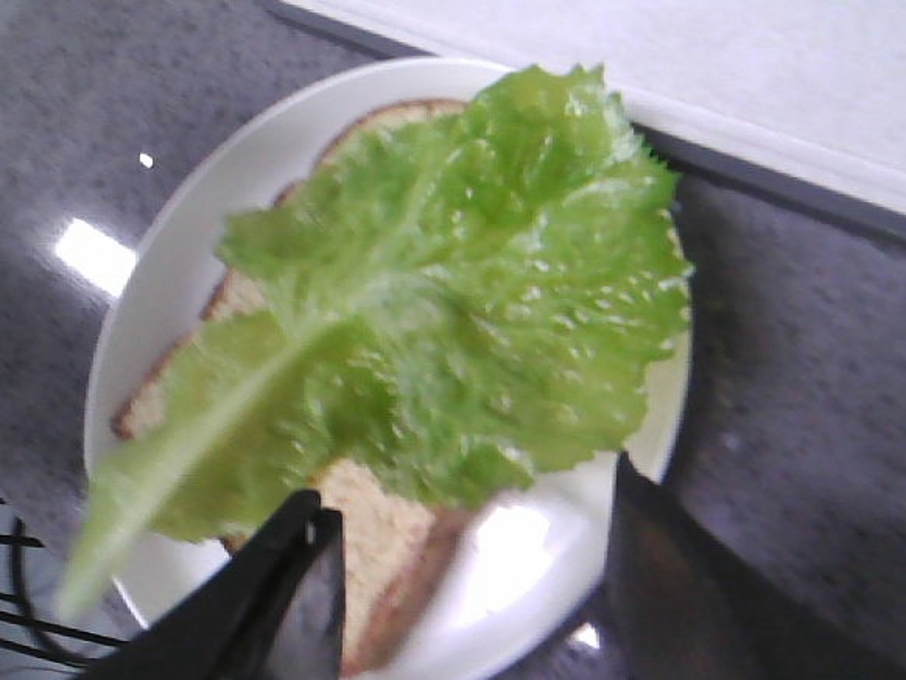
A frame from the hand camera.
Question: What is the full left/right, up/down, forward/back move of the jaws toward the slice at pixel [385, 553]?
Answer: left 2.0 cm, then down 4.5 cm, then forward 5.7 cm

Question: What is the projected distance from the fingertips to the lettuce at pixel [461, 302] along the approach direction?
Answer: 6.5 cm

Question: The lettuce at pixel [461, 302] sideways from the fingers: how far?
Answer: left 0.2 cm

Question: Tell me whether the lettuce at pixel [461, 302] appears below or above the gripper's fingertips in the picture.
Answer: above

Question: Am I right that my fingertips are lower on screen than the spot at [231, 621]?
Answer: no

